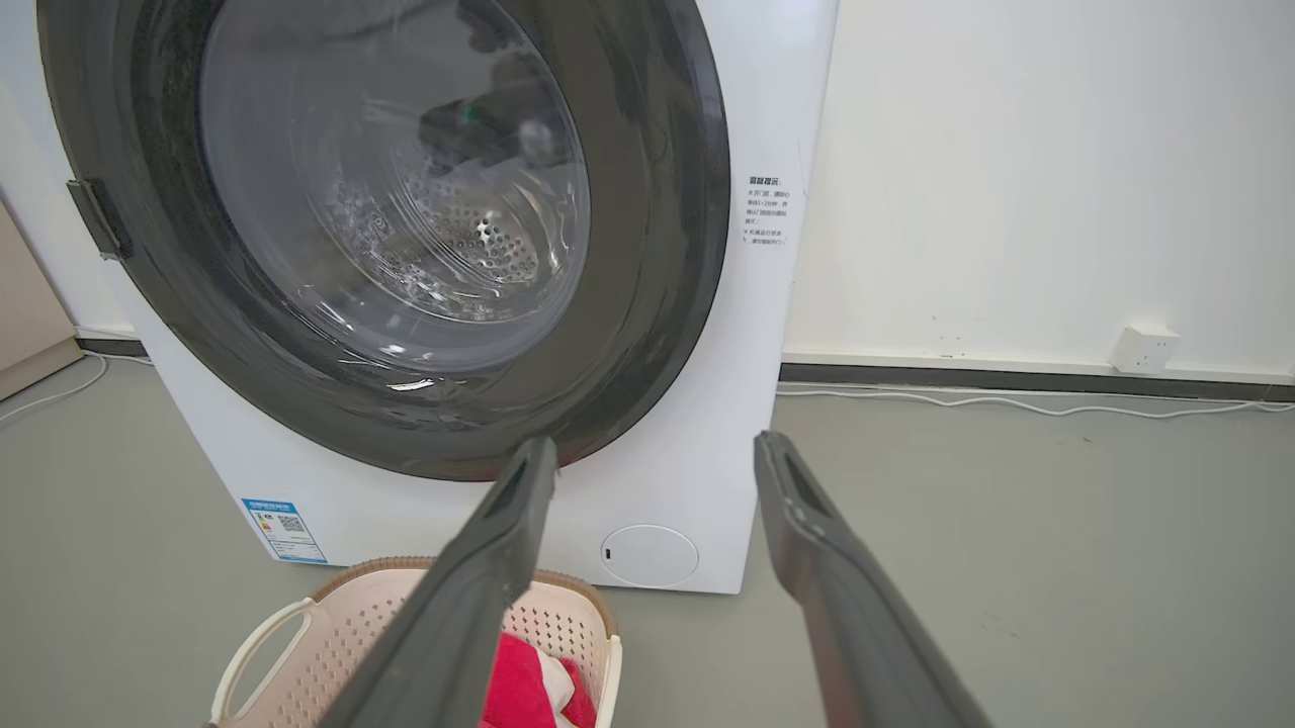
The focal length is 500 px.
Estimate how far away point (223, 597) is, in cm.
68.1
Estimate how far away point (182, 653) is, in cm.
60.4
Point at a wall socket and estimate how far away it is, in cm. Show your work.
Position in the image: (1143, 348)
Endpoints: (1132, 373), (1158, 319)
Apparent size = sqrt((1158 - 1132)^2 + (373 - 319)^2) = 60 px
True size: about 14.2 cm
Depth = focal length * true size / apparent size = 500 * 14.2 / 60 = 118.3 cm
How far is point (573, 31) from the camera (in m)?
0.308
